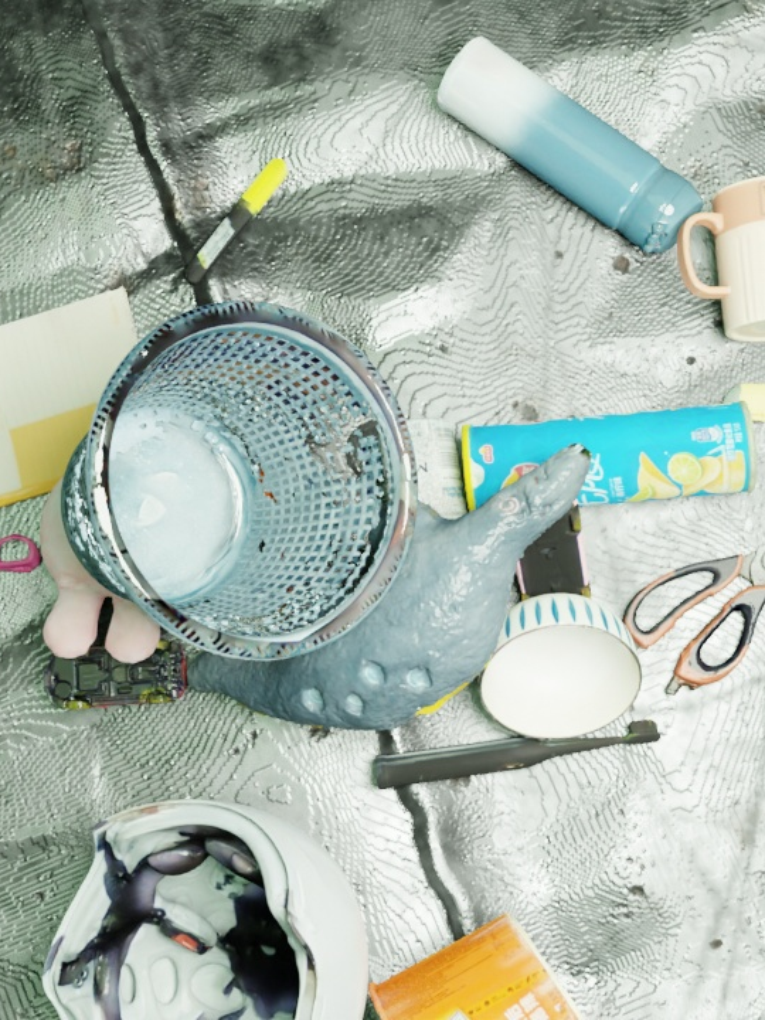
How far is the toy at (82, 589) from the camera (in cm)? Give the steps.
Endpoints: (42, 507), (149, 656)
Physical size ~ 14.0 cm
Apparent size = sqrt((149 - 42)**2 + (656 - 507)**2) = 183 px
Focal length ~ 1300 px
Distance = focal length * physical size / apparent size = 1300 * 14.0 / 183 = 99.5 cm
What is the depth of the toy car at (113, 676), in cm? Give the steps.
Endpoints: (45, 680), (186, 671)
Physical size ~ 10.8 cm
Apparent size = sqrt((186 - 45)**2 + (680 - 671)**2) = 141 px
Distance = focal length * physical size / apparent size = 1300 * 10.8 / 141 = 99.6 cm
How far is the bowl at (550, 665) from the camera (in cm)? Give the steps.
Endpoints: (480, 677), (641, 677)
Physical size ~ 11.7 cm
Apparent size = 641 - 480 = 161 px
Distance = focal length * physical size / apparent size = 1300 * 11.7 / 161 = 94.5 cm
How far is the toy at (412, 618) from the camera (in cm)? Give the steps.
Endpoints: (197, 689), (581, 447)
Physical size ~ 31.8 cm
Apparent size = sqrt((581 - 197)**2 + (689 - 447)**2) = 454 px
Distance = focal length * physical size / apparent size = 1300 * 31.8 / 454 = 91.1 cm
